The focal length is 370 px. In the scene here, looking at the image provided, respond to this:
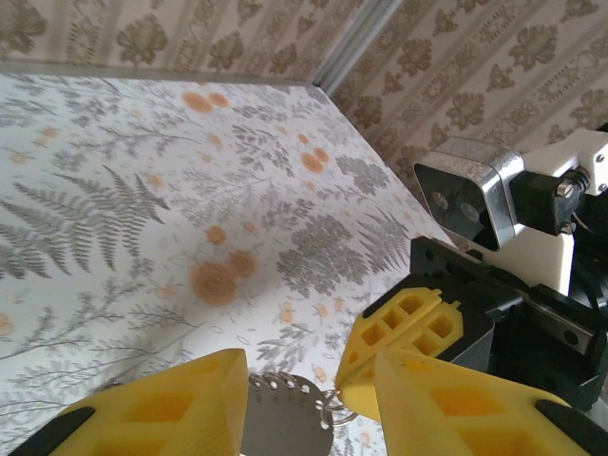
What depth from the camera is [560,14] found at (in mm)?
561

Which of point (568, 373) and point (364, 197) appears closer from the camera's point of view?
point (568, 373)

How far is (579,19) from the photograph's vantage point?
55.0 cm

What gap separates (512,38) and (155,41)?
0.55 meters

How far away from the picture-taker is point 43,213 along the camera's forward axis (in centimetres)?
28.5

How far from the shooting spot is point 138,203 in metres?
0.34

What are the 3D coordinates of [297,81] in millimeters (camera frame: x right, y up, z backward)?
(-19, 299, -750)

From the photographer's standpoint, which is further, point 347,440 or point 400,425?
point 347,440

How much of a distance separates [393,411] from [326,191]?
1.538 feet

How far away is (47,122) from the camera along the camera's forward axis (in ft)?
1.10

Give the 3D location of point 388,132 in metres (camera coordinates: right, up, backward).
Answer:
(0.168, 0.199, -0.767)

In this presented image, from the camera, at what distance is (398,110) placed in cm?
74.3

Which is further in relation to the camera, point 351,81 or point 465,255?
point 351,81

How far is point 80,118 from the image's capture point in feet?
1.18

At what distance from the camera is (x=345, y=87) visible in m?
0.80

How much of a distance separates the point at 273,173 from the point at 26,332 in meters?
0.32

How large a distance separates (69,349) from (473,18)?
732 millimetres

